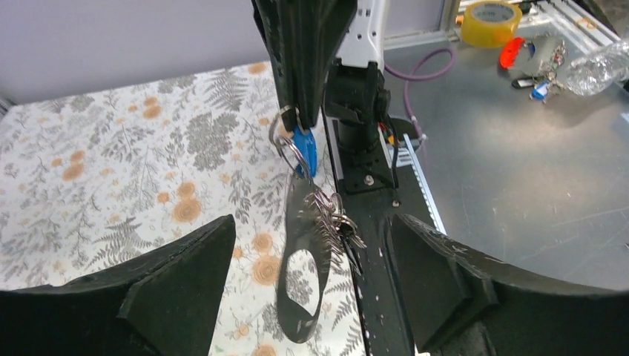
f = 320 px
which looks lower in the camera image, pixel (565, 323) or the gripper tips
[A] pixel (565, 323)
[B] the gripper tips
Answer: A
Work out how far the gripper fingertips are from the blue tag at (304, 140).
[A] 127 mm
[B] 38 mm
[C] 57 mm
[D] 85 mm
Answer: B
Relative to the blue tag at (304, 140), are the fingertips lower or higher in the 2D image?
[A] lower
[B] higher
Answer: A
